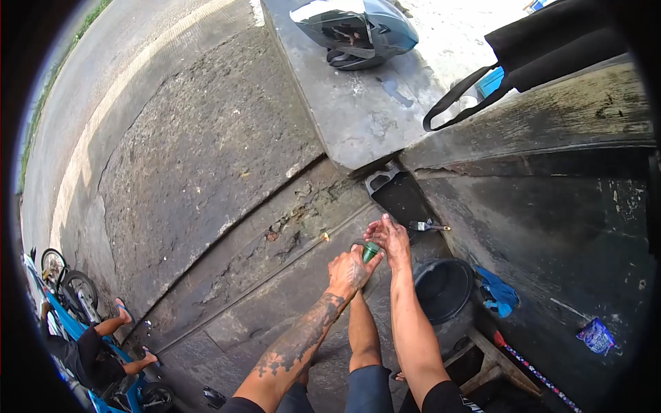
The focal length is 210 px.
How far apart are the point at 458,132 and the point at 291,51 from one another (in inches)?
25.57

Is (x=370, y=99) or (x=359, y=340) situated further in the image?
(x=370, y=99)

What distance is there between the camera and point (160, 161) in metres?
0.844

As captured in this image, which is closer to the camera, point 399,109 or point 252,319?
point 399,109

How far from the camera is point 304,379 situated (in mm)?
593

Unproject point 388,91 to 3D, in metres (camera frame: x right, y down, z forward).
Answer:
(0.169, -0.408, 0.666)

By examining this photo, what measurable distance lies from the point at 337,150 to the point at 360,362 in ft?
2.061

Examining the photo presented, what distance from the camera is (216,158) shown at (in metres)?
0.858

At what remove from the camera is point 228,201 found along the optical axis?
0.873 metres

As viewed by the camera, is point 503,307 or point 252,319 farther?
point 252,319

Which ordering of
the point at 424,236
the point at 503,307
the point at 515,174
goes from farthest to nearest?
the point at 424,236
the point at 503,307
the point at 515,174

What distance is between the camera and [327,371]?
0.903m

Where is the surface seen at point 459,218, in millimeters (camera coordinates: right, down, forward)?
(394, 45, 625)

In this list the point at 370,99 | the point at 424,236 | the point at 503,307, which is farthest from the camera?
the point at 424,236

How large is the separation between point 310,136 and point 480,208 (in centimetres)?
69.8

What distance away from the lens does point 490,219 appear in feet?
1.468

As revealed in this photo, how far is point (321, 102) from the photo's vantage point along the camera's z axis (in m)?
0.653

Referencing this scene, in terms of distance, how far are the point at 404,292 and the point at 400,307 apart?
0.031m

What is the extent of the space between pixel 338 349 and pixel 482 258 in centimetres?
79.6

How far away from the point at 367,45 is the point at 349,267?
725 millimetres

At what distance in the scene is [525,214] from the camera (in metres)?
0.299

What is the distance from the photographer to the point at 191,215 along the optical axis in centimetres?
86.1

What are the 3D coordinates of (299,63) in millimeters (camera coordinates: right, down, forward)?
(-148, -515, 634)
